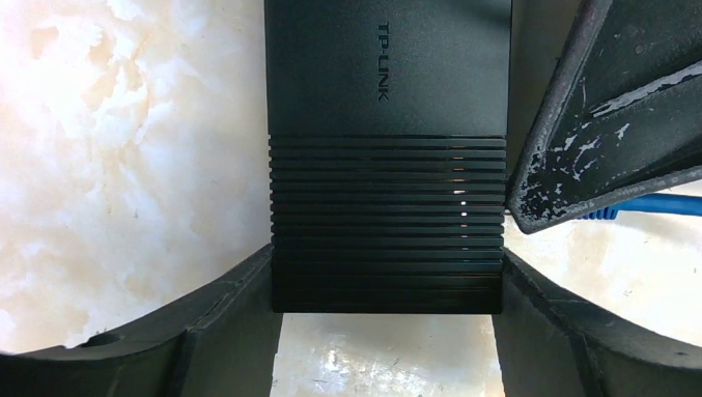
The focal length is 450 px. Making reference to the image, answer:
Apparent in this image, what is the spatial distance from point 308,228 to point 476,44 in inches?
2.62

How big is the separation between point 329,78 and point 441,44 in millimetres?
31

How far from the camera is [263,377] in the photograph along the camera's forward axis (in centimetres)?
12.0

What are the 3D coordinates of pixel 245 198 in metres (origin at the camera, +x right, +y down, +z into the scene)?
(-0.035, 0.000, 0.153)

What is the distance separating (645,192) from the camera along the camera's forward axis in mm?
108

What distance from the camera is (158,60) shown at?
14.7 cm

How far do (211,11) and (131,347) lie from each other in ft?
0.361

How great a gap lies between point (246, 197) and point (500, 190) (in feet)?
0.271

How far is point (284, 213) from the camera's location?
0.410 ft

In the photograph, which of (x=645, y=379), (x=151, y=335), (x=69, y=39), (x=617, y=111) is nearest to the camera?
(x=645, y=379)

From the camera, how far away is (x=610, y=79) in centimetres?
10.3

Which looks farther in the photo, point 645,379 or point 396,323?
point 396,323

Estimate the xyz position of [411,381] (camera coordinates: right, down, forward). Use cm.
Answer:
(2.2, 6.7, 16.1)

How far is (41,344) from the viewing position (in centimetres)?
16.3

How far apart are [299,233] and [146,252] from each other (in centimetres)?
6.4

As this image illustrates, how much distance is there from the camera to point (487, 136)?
0.388 ft

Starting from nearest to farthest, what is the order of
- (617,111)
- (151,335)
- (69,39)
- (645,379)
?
(645,379)
(151,335)
(617,111)
(69,39)

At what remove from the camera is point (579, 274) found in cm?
15.3

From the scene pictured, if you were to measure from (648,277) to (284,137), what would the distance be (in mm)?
136

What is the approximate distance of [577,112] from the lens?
0.109 meters

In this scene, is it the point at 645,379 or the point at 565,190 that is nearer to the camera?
the point at 645,379

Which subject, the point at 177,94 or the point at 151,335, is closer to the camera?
the point at 151,335

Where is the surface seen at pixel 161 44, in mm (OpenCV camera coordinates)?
(-60, -49, 147)
